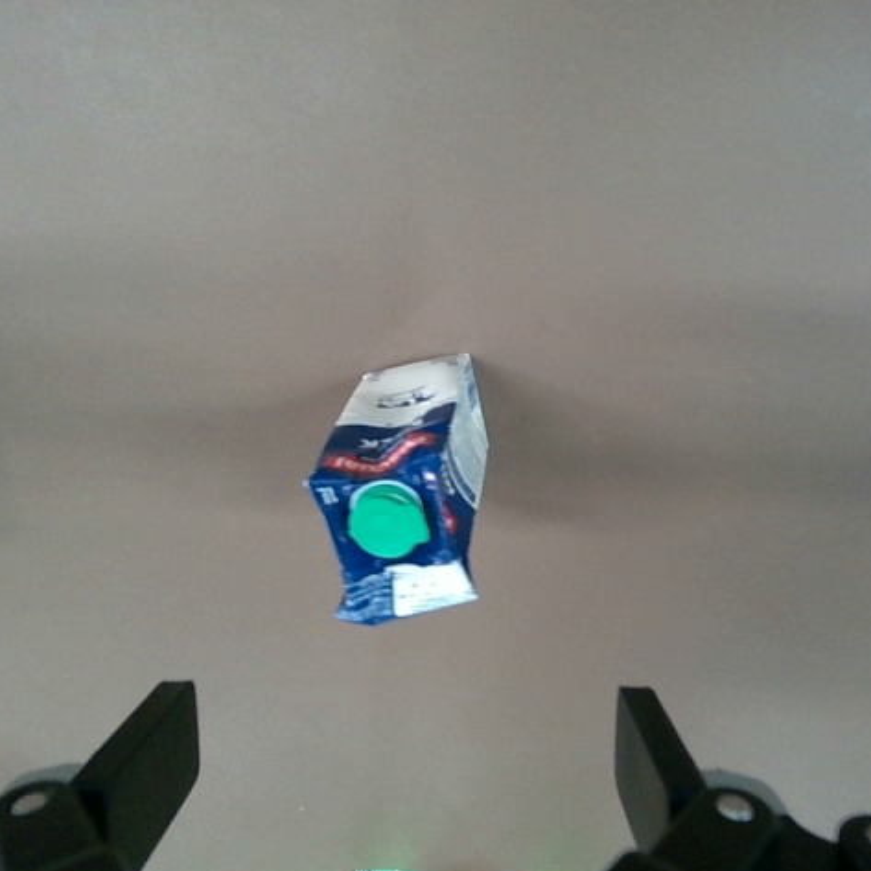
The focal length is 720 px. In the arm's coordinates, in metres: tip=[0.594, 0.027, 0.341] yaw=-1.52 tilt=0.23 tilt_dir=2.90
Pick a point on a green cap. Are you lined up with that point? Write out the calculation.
Green cap: at (389, 525)
Spot straight below the gripper: (471, 376)
Error right in the picture ≈ -0.030 m
Error up in the picture ≈ -0.028 m
Picture right, in the arm's axes = (cos(yaw), sin(yaw)) = (cos(-1.52), sin(-1.52)) = (0.051, -0.999)
Picture up, in the arm's axes = (-sin(yaw), cos(yaw)) = (0.999, 0.051)
Move = error right × picture right + error up × picture up = -0.030 × (0.051, -0.999) + (-0.028) × (0.999, 0.051) = (-0.030, 0.029) m
Target = tip + move = (0.594, 0.027) + (-0.030, 0.029) = (0.564, 0.056) m
Length of the move = √((-0.030)² + 0.029²) = 0.042 m
Lined up (within 0.02 m)? 0.042 ≥ 0.02, so no
